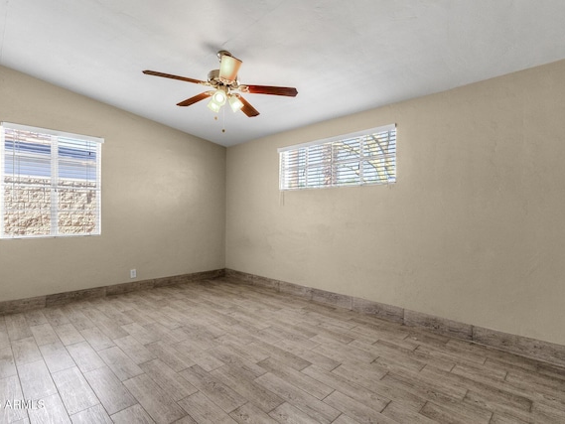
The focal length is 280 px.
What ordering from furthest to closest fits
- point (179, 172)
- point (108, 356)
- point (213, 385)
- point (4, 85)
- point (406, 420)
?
point (179, 172)
point (4, 85)
point (108, 356)
point (213, 385)
point (406, 420)

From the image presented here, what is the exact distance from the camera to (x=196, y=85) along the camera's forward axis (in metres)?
3.49

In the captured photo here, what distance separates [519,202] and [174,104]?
14.3 ft

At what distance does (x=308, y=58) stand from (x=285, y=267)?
3.14 meters

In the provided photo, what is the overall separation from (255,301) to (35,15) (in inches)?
157

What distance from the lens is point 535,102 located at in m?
2.50

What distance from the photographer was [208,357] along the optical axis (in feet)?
8.28

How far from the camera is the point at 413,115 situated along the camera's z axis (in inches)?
129

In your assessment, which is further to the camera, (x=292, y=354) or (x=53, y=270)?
(x=53, y=270)

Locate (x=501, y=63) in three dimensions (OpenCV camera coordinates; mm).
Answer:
(1983, -1344, 2470)

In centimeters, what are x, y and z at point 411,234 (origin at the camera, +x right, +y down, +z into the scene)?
(153, 27, 326)

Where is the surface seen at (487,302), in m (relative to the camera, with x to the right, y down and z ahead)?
(2.04, 0.90, 2.74)

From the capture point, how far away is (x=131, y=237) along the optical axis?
466 centimetres

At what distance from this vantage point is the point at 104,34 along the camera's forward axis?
8.99 ft

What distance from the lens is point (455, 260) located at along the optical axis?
295 cm

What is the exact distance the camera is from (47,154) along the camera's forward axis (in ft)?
13.1

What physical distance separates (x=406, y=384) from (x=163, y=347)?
2.18 meters

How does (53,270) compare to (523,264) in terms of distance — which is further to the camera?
(53,270)

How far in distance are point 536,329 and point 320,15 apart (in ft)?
10.7

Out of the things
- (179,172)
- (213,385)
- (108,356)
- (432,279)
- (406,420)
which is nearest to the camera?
(406,420)

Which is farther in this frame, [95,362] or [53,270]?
[53,270]

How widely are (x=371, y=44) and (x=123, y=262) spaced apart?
4.56 meters

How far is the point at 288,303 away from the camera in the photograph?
13.6ft
